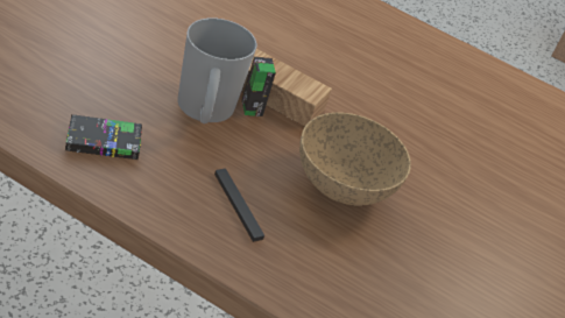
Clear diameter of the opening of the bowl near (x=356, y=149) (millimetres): 107
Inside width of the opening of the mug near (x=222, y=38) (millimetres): 68
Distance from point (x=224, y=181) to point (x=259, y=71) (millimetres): 124
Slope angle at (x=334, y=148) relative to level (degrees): 45
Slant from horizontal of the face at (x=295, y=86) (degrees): 1
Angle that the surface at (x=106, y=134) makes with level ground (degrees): 0
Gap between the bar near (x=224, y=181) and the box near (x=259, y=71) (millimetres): 93
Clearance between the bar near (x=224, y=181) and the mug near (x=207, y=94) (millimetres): 49
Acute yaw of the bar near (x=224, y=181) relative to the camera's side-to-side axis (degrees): 63
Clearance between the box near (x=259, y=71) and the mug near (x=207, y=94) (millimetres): 6
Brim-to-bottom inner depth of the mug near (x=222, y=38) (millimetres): 78
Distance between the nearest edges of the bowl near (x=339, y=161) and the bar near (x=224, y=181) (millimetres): 65
